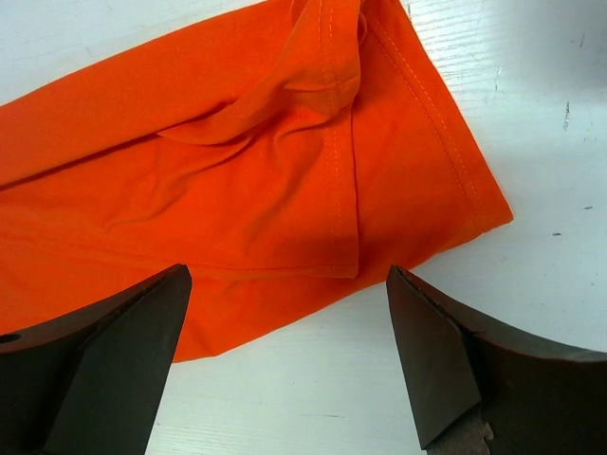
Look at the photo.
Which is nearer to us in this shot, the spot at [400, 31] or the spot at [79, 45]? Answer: From the camera's viewpoint, the closer of the spot at [400, 31] and the spot at [79, 45] is the spot at [400, 31].
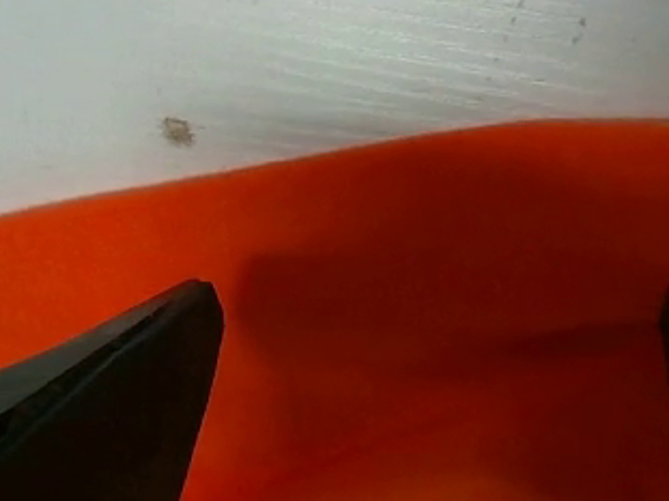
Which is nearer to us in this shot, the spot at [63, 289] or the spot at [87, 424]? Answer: From the camera's viewpoint, the closer of the spot at [63, 289] and the spot at [87, 424] is the spot at [87, 424].
